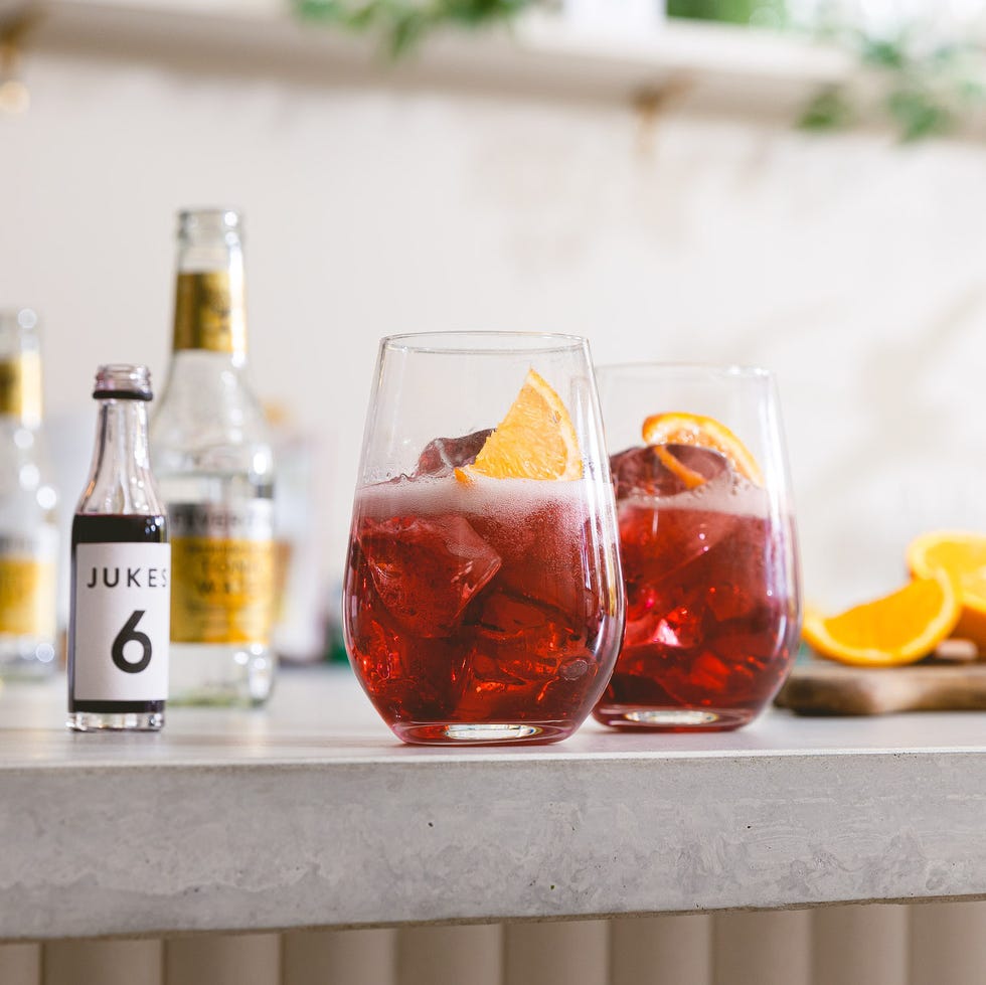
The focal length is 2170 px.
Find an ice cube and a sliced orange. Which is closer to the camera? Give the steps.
Ice cube: at (427, 569), depth ≈ 61.4 cm
Sliced orange: at (888, 626), depth ≈ 89.9 cm
Comparison: 61.4 < 89.9
Answer: ice cube
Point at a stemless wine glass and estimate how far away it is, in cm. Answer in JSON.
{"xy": [482, 540], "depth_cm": 61.3}
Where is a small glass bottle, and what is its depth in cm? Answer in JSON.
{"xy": [215, 479], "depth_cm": 84.8}
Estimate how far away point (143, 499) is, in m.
0.682
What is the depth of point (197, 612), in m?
0.798
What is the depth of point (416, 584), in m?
0.615
